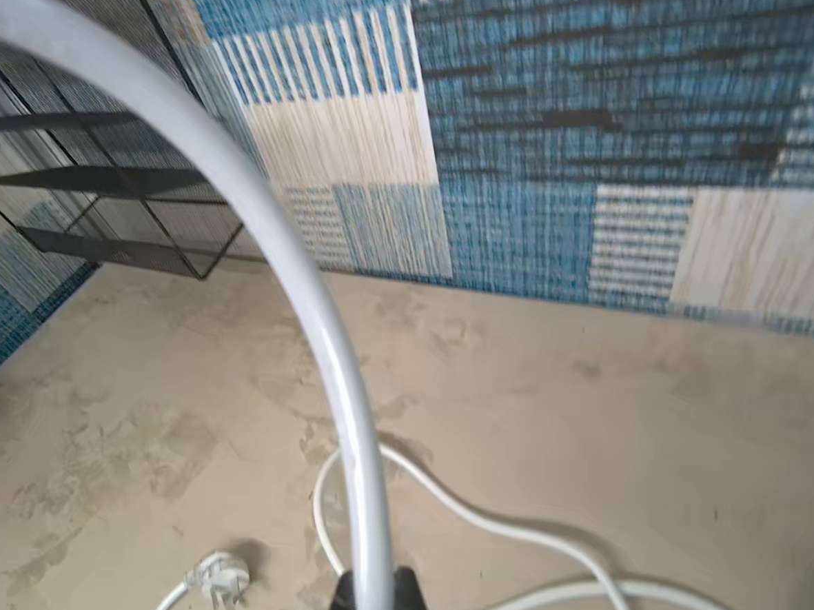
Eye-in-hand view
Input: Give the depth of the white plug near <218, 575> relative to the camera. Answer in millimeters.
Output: 348 millimeters.
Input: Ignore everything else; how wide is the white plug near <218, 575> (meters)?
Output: 0.041 meters.
